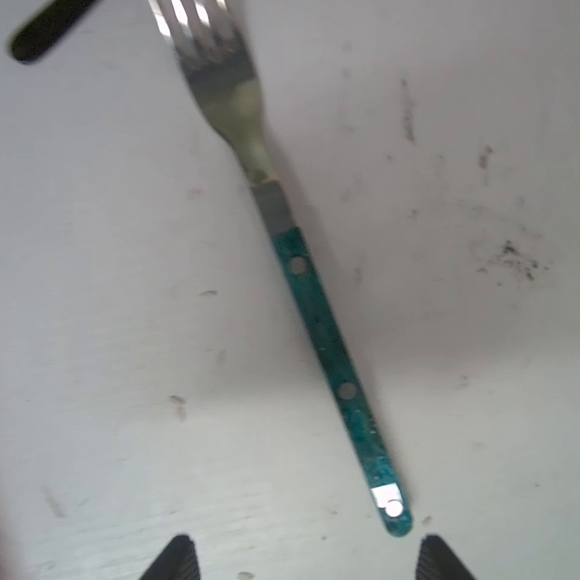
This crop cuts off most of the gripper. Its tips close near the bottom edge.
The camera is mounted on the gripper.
fingertip-to-silver fork at pixel (x=193, y=18) lateral offset: Left 4.2 cm.
forward distance from the fingertips along the gripper's axis to the silver fork at pixel (x=193, y=18): 11.2 cm.
the black spoon at pixel (x=53, y=21) horizontal side vs hand: Left.
